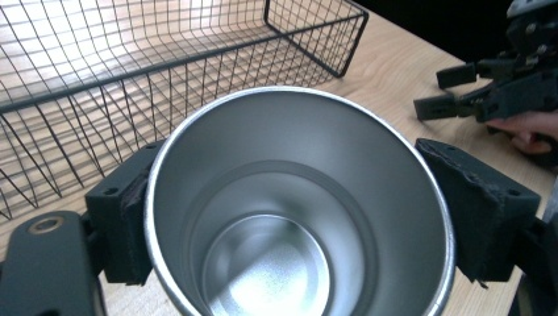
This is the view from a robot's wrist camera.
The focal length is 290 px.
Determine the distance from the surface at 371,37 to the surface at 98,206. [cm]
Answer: It's about 45.2 centimeters.
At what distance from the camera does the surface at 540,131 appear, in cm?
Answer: Estimated at 25.7 centimeters.
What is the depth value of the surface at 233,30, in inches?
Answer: Close to 14.3 inches.
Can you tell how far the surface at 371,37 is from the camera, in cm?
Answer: That's 43.0 centimeters.
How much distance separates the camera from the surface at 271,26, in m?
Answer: 0.386 meters, roughly.
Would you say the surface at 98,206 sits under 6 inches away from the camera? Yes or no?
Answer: Yes.
